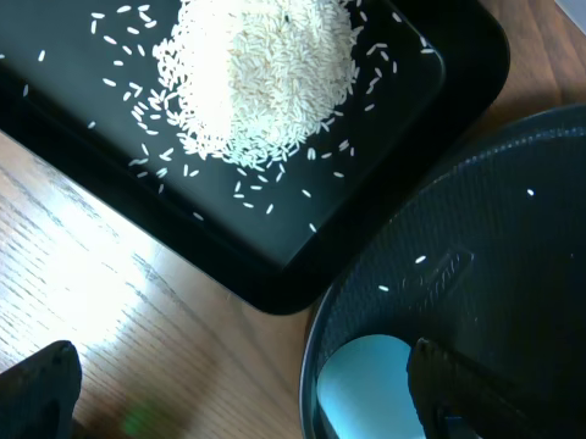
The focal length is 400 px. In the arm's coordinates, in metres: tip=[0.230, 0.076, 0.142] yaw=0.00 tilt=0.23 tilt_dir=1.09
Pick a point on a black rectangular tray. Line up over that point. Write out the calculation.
Black rectangular tray: at (276, 262)
Spot straight below the gripper: (217, 215)
Offset right in the picture ~ 0.037 m
Offset up in the picture ~ -0.032 m
Picture right, in the arm's axes = (cos(yaw), sin(yaw)) = (cos(0.00), sin(0.00)) = (1.000, 0.000)
Picture up, in the arm's axes = (-sin(yaw), cos(yaw)) = (0.000, 1.000)
Move = offset right * picture right + offset up * picture up = 0.037 * (1.000, 0.000) + (-0.032) * (0.000, 1.000) = (0.037, -0.032) m
New position = tip + move = (0.230, 0.076) + (0.037, -0.032) = (0.267, 0.044) m
Length of the move = sqrt(0.037**2 + (-0.032)**2) = 0.049 m
Lined up to begin with (within 0.02 m)? 0.049 >= 0.02, so no
